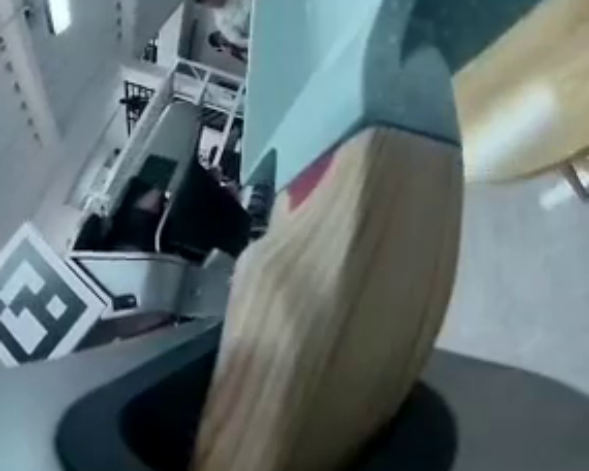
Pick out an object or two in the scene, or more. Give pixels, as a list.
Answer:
- wooden handle (342,284)

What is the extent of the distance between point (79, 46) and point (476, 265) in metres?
4.007

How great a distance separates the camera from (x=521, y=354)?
901 millimetres

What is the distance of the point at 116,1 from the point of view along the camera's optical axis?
110.18 inches

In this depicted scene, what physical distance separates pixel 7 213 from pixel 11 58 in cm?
159.5

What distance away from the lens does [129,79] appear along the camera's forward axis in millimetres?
3450

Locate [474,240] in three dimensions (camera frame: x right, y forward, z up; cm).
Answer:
(70.2, 116.6, -4.1)

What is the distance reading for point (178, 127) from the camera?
18.4 centimetres

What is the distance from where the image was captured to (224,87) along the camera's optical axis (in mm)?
3631

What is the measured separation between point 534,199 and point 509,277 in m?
0.274

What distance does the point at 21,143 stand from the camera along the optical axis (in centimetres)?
227.7

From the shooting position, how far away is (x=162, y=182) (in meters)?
0.168

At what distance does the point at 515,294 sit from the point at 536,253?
15.0 centimetres

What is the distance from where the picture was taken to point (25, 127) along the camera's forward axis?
2.239 m

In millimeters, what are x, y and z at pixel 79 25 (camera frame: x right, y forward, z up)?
(-2281, 2337, 2135)
